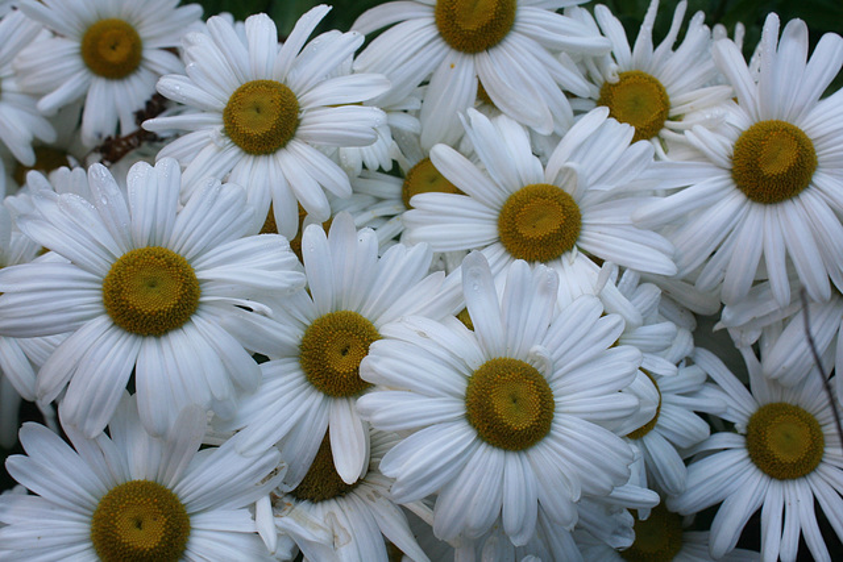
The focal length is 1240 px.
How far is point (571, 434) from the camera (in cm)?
30.8
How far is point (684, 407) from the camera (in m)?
0.36
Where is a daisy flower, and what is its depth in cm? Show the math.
Position in the image: (505, 406)
Edges: (391, 490), (621, 327)
Span in the image = √((621 − 391)² + (490 − 327)²) = 282 px
Physical span ≈ 7.0 cm
Depth = focal length × physical span / span in the image = 1240 × 7.0 / 282 = 30.8 cm
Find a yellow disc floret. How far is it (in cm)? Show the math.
Position in the image: (150, 291)
Edges: (103, 296), (198, 286)
Span in the image = √((198 − 103)² + (296 − 286)²) = 96 px
Physical span ≈ 2.4 cm
Depth = focal length × physical span / span in the image = 1240 × 2.4 / 96 = 31.0 cm
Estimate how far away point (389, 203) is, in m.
0.38
